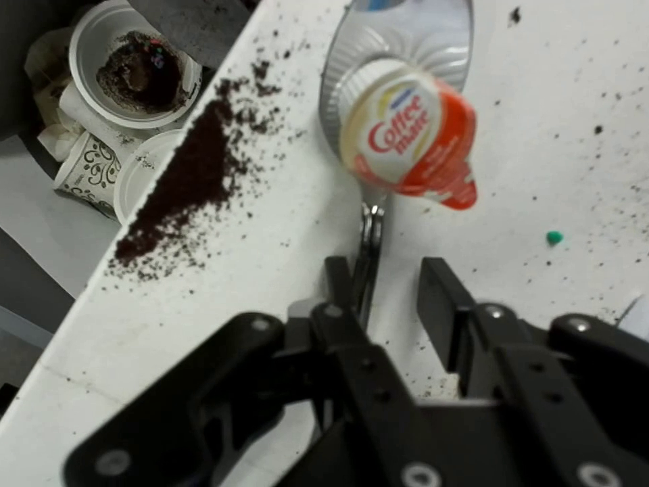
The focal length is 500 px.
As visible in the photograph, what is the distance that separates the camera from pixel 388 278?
178 millimetres

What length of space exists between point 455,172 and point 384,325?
0.07 meters

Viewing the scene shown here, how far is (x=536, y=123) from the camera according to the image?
168 millimetres

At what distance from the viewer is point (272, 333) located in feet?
0.38

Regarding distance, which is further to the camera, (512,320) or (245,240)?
(245,240)

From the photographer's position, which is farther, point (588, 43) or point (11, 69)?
point (11, 69)

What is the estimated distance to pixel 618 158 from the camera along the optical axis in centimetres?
17.8

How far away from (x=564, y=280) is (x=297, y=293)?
100 mm

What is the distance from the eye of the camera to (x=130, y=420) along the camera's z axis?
0.283 feet

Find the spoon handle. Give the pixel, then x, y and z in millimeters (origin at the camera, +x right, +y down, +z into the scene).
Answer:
(370, 247), at (16, 2, 171)

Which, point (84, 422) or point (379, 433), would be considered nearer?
point (379, 433)

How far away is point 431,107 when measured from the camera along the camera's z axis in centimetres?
12.4

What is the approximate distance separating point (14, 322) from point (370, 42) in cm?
48.2

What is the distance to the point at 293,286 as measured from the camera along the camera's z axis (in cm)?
17.2

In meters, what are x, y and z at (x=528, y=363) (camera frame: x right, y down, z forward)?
(0.040, 0.024, 0.100)

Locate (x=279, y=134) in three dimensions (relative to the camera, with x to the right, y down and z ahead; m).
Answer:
(-0.014, -0.034, 0.155)

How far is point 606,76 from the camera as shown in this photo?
167mm

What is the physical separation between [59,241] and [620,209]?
566mm
